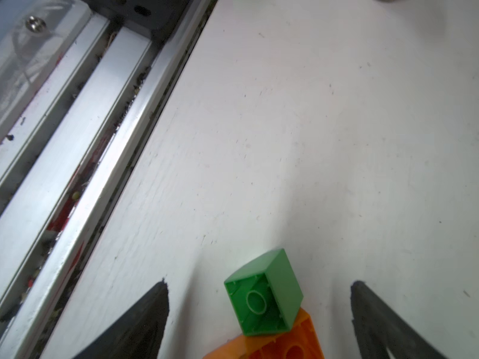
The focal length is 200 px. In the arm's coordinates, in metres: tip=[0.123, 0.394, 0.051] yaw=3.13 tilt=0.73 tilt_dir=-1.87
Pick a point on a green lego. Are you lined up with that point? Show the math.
Green lego: at (262, 287)
Where the gripper would land if lowered vertically: (248, 279)
Error right in the picture ≈ 0.008 m
Error up in the picture ≈ -0.004 m
Picture right, in the arm's axes = (cos(yaw), sin(yaw)) = (cos(3.13), sin(3.13)) = (-1.000, 0.012)
Picture up, in the arm's axes = (-sin(yaw), cos(yaw)) = (-0.012, -1.000)
Move = error right * picture right + error up * picture up = 0.008 * (-1.000, 0.012) + (-0.004) * (-0.012, -1.000) = (-0.008, 0.004) m
Target = tip + move = (0.123, 0.394) + (-0.008, 0.004) = (0.115, 0.398) m
Distance to move = sqrt((-0.008)^2 + 0.004^2) = 0.009 m
Lined up (within 0.02 m)? 0.009 < 0.02, so yes
